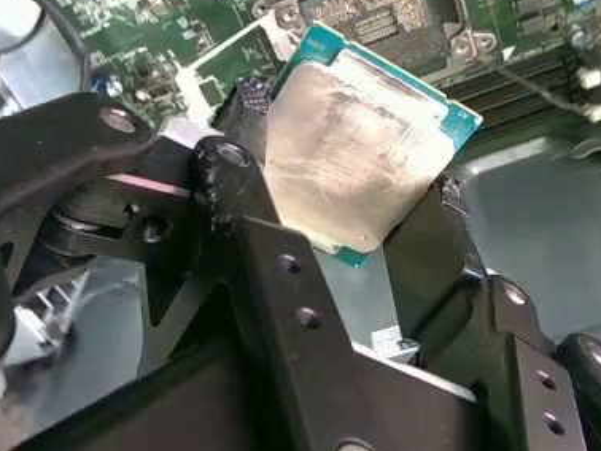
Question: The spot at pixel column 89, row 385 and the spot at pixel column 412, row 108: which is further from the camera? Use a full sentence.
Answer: Of the pair the spot at pixel column 89, row 385 and the spot at pixel column 412, row 108, the one farther out is the spot at pixel column 89, row 385.

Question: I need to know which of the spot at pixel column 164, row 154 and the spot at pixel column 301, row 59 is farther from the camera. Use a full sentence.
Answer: Between the spot at pixel column 164, row 154 and the spot at pixel column 301, row 59, the one lying at greater depth is the spot at pixel column 301, row 59.

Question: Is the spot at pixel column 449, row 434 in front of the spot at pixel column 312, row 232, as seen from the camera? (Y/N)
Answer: Y

